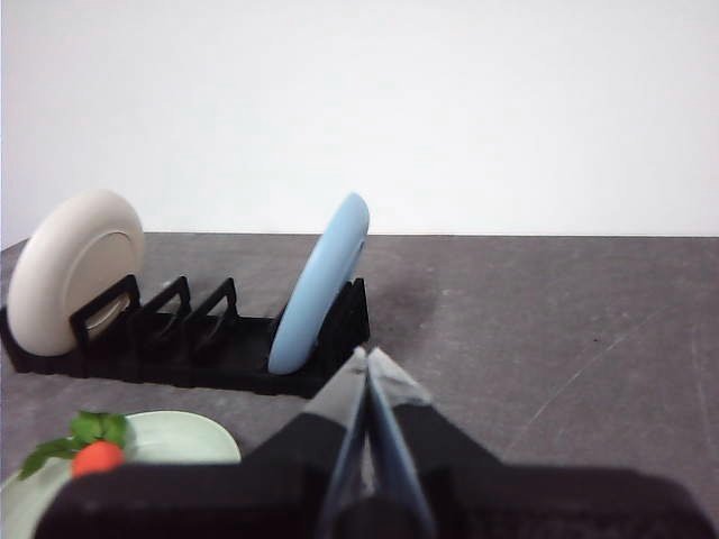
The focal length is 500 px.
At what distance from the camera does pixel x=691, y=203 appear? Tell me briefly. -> Along the camera's viewing axis, pixel x=691, y=203 is 71.8 centimeters out.
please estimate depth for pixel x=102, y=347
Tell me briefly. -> Along the camera's viewing axis, pixel x=102, y=347 is 58.7 centimeters out.
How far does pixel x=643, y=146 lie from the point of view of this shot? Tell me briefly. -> In camera coordinates, pixel x=643, y=146 has a depth of 70.1 centimeters.
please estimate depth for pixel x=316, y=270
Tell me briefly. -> The camera is separated from pixel x=316, y=270 by 41.2 centimeters.
